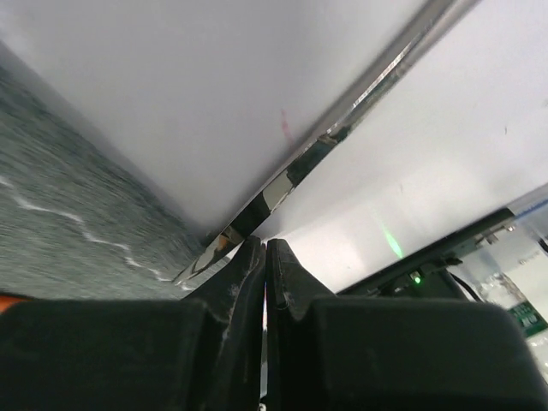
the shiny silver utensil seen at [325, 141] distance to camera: 11.1 cm
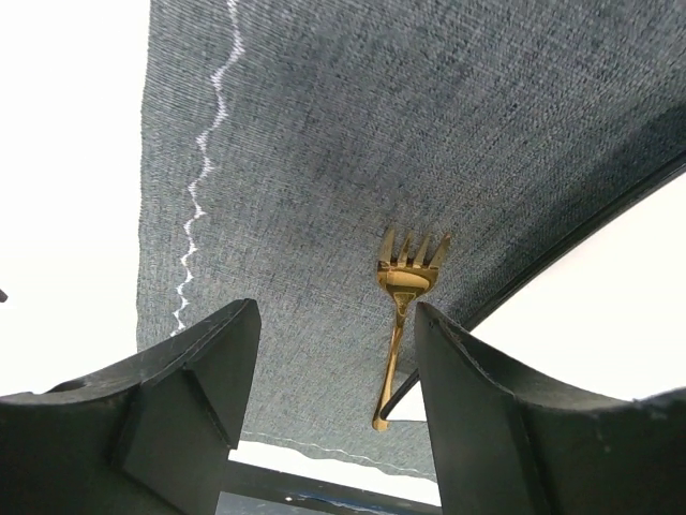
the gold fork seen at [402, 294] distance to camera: 17.2 cm
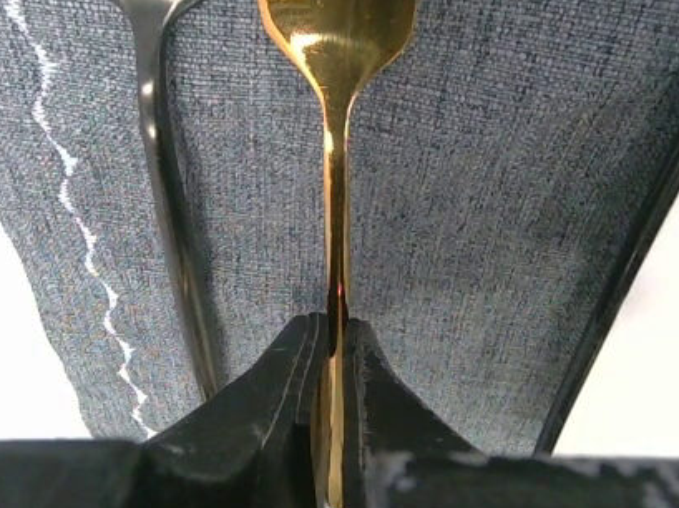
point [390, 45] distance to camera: 10.2 cm
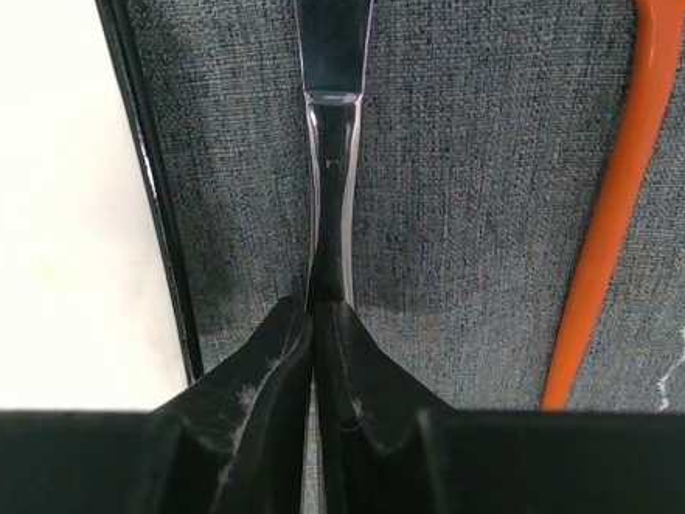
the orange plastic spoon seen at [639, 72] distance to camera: 11.4 cm
